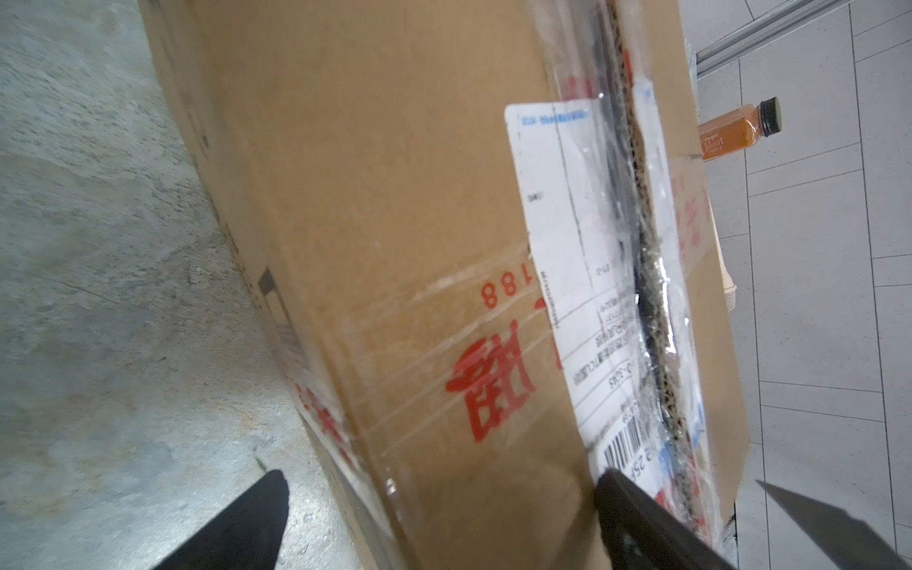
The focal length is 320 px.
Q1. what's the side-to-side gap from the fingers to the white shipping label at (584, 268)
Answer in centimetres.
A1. 4.3 centimetres right

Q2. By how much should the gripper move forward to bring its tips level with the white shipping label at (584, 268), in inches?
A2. 1.0 inches

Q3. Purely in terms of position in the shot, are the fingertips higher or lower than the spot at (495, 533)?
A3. Higher

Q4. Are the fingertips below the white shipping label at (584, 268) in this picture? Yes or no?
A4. Yes

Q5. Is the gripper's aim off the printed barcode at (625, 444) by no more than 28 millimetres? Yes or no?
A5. No

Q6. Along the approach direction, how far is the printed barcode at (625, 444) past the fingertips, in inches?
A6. 0.4 inches

